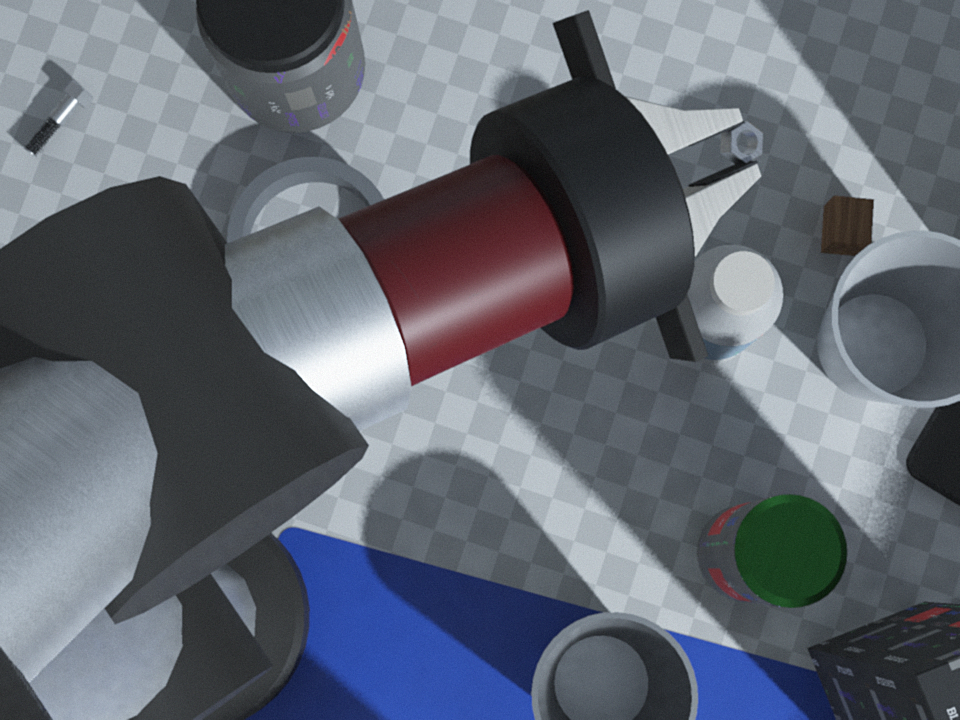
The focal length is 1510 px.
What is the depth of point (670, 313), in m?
0.514
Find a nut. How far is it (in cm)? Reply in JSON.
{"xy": [752, 143], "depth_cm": 52.6}
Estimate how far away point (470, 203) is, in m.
0.466
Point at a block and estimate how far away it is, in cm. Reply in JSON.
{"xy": [847, 225], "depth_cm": 83.6}
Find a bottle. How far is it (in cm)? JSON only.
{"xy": [733, 299], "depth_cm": 74.3}
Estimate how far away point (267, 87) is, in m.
0.784
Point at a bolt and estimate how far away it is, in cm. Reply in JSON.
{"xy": [59, 115], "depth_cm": 86.0}
